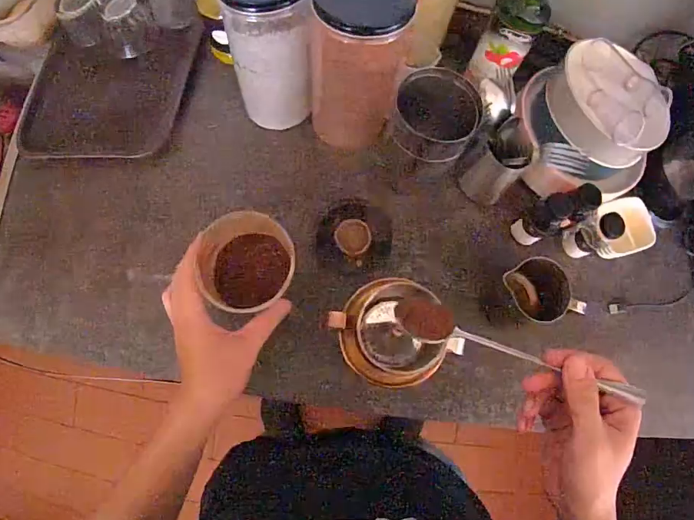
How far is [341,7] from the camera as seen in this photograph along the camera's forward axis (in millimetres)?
368

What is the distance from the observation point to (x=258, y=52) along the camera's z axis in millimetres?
428

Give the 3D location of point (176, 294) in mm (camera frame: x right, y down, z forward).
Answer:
(-159, 29, 419)

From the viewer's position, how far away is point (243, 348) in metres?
0.423

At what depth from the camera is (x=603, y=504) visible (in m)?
0.270

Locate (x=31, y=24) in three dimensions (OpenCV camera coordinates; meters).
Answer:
(-0.514, -0.407, 0.579)

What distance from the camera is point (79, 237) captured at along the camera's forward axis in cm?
55.6

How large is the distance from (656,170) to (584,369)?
485mm

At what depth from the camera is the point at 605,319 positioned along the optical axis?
1.824 ft

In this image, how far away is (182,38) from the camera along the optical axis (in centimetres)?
59.4

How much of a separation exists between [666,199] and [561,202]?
0.259 m

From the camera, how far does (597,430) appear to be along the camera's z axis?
267 mm

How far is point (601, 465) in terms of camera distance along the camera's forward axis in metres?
0.264

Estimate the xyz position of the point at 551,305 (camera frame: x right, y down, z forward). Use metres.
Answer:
(0.248, 0.051, 0.532)
